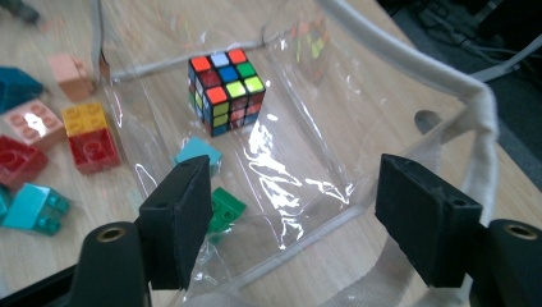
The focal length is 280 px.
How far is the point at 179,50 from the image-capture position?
331 mm

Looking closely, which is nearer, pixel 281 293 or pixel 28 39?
pixel 281 293

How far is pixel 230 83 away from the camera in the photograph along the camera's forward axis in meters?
0.255

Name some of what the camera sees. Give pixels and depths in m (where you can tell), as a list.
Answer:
- green brick [226, 209]: 0.243 m
- light-blue brick [200, 154]
- puzzle cube [226, 90]: 0.251 m

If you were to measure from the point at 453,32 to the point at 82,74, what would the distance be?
2.010 meters

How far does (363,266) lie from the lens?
0.886ft

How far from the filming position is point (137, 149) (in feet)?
0.877

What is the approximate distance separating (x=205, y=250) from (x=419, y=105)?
338 mm

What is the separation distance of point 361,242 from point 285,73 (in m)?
0.217

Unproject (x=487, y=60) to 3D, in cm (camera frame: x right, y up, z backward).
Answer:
(126.9, 54.2, -161.4)

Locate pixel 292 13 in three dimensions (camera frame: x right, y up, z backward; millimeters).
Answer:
(31, 205, -406)

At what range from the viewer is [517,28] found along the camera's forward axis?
1608 millimetres

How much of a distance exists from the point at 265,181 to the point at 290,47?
19.5 centimetres

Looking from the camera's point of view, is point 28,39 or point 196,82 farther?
point 28,39

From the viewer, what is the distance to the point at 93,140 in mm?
245

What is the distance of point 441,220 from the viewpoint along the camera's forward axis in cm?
6.7

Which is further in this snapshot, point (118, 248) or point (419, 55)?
point (419, 55)

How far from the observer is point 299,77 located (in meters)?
0.356
